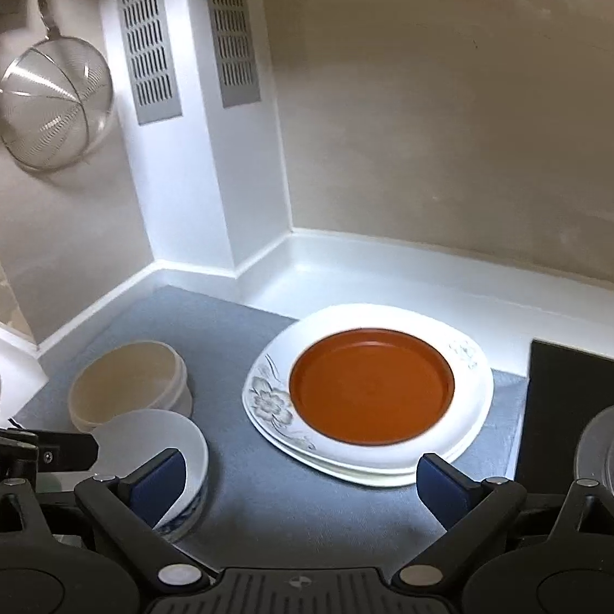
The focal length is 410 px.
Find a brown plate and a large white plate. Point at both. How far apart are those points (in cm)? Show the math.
Brown plate: pixel (364, 387), depth ≈ 37.0 cm
Large white plate: pixel (267, 387), depth ≈ 36.5 cm
Gap in the image plane ≈ 8.8 cm
Depth gap = 37.0 − 36.5 = 0.5 cm
Total distance = √(gap in the image plane² + depth gap²) = √(8.8² + 0.5²) = 8.8 cm
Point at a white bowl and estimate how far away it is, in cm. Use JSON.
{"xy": [142, 375], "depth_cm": 40.4}
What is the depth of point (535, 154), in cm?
36.9
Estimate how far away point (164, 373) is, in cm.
39.3
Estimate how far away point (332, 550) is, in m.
0.265
